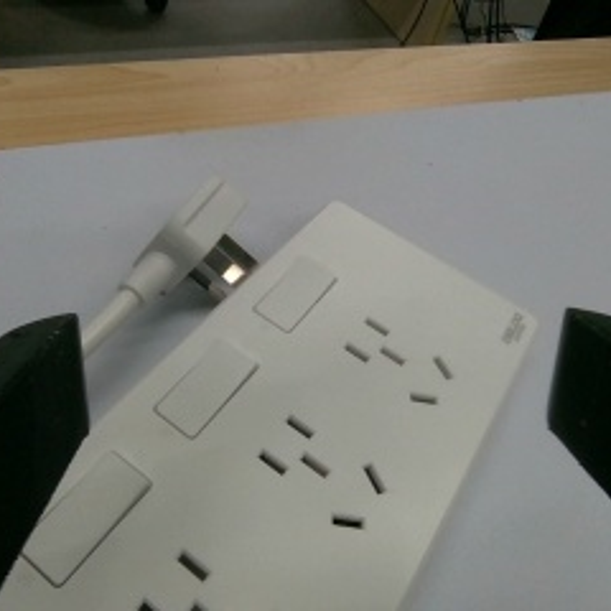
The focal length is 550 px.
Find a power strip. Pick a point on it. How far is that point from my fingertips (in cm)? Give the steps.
Where the fingertips would meet: pixel (307, 342), depth ~ 11.4 cm
Power strip: pixel (260, 482), depth ~ 13.8 cm
Ahead = object depth - fingertip depth = 13.8 - 11.4 = 2.4 cm
Right of the fingertips ~ -0.9 cm
Down from the fingertips ~ 3.7 cm
Straight-line distance = sqrt(ahead**2 + right**2 + down**2) = sqrt(2.4**2 + (-0.9)**2 + 3.7**2) = 4.5 cm
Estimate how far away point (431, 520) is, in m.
0.14
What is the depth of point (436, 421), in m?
0.16
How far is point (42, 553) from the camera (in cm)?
12.1
